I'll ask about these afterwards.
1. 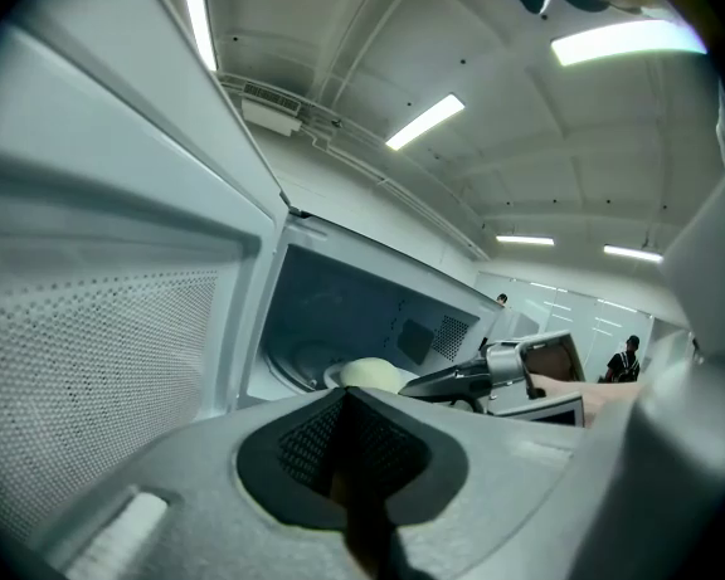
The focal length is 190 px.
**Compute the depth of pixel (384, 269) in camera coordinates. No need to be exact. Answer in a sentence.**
The range from the camera to pixel (384, 269) is 0.2 metres.

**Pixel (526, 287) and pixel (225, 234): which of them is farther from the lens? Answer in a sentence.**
Seen from the camera, of pixel (526, 287) and pixel (225, 234) the further one is pixel (526, 287).

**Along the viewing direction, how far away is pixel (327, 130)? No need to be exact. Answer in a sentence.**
The estimated depth of pixel (327, 130) from the camera is 2.5 metres.

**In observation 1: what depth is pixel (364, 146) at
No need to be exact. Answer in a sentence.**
Relative to the camera, pixel (364, 146) sits at a depth of 2.9 metres.

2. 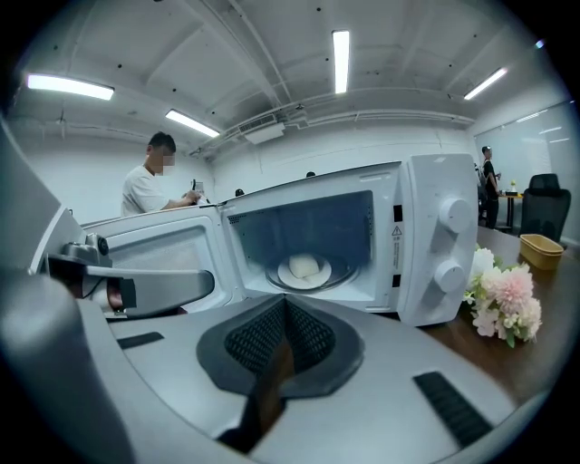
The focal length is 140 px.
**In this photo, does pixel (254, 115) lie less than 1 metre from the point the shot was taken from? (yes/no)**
no

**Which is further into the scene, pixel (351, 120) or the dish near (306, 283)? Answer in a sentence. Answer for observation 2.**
Between pixel (351, 120) and the dish near (306, 283), the one lying at greater depth is pixel (351, 120).

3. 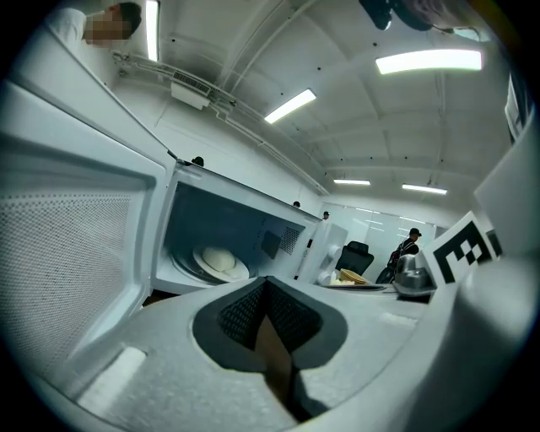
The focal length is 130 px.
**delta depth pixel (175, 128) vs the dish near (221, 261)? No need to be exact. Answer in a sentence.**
Along the optical axis, pixel (175, 128) lies beyond the dish near (221, 261) by 2.0 metres.

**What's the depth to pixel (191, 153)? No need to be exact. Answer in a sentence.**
By my estimate, pixel (191, 153) is 2.6 metres from the camera.

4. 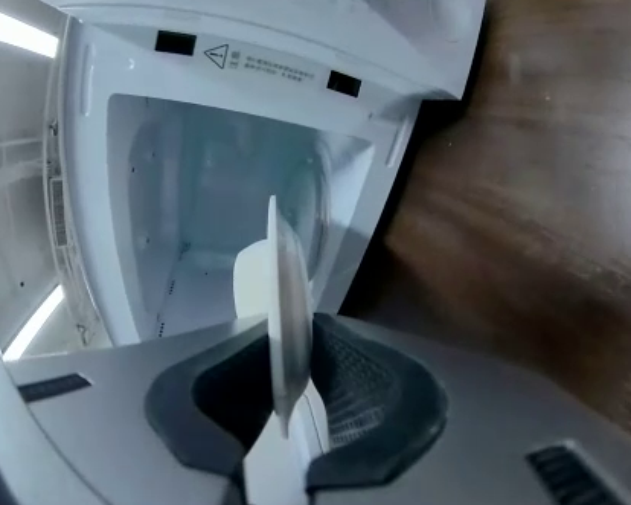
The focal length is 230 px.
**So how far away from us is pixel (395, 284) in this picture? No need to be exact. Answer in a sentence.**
The image puts pixel (395, 284) at a depth of 0.2 metres.

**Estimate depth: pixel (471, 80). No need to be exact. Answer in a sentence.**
The distance between the lens and pixel (471, 80) is 0.1 metres.

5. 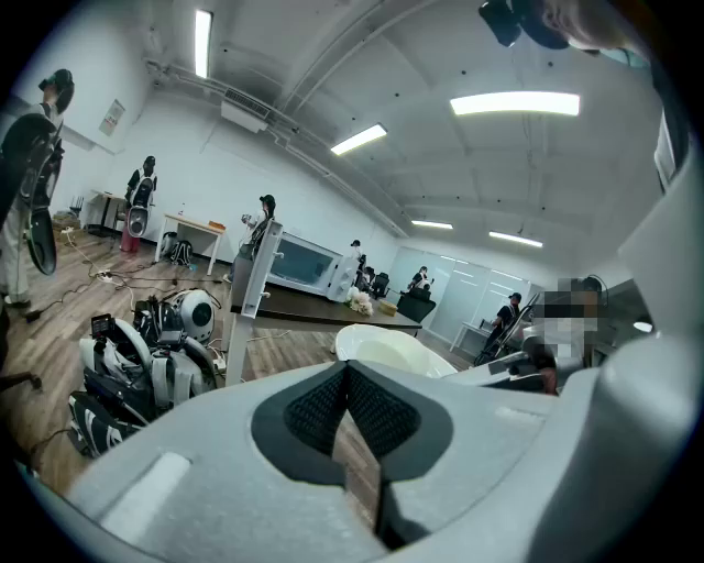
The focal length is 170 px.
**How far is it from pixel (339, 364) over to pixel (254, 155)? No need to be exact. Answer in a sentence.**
In the real scene, pixel (339, 364) and pixel (254, 155) are separated by 4.2 metres, point to point.

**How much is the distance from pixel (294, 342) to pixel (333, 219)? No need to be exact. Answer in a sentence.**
The vector from pixel (294, 342) to pixel (333, 219) has a length of 3.4 metres.

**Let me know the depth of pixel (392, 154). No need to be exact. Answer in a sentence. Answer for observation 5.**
The estimated depth of pixel (392, 154) from the camera is 3.2 metres.

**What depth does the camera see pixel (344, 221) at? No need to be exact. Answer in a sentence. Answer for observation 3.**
From where the picture was taken, pixel (344, 221) is about 4.3 metres away.

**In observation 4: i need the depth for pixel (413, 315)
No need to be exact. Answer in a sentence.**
The camera is separated from pixel (413, 315) by 0.2 metres.

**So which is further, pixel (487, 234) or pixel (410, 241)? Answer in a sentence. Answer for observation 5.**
Given pixel (487, 234) and pixel (410, 241), the farther one from the lens is pixel (410, 241).

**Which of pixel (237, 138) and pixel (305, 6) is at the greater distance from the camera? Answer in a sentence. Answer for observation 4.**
Of pixel (237, 138) and pixel (305, 6), the camera is farther from pixel (237, 138).

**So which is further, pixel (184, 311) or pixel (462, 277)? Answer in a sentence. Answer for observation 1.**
Checking pixel (184, 311) against pixel (462, 277), the farther from the camera turns out to be pixel (462, 277).

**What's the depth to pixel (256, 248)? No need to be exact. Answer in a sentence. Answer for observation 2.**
Pixel (256, 248) lies at roughly 0.4 metres from the camera.

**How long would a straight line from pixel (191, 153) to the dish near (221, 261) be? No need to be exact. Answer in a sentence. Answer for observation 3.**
The 3D distance between pixel (191, 153) and the dish near (221, 261) comes to 3.3 metres.

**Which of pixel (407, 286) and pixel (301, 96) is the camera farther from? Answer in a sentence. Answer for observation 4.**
Between pixel (407, 286) and pixel (301, 96), the object deeper in the scene is pixel (407, 286).

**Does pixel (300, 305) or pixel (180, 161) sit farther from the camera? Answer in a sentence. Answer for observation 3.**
Measured from the camera, the farther of pixel (300, 305) and pixel (180, 161) is pixel (180, 161).

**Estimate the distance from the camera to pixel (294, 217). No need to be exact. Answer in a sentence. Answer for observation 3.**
Pixel (294, 217) is at a depth of 0.3 metres.

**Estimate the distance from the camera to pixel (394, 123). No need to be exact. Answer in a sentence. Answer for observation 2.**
The distance from the camera to pixel (394, 123) is 2.3 metres.

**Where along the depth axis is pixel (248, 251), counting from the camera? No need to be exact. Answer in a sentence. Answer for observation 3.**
The depth of pixel (248, 251) is 0.5 metres.

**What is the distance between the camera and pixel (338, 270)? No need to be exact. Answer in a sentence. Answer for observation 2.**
The image puts pixel (338, 270) at a depth of 0.3 metres.

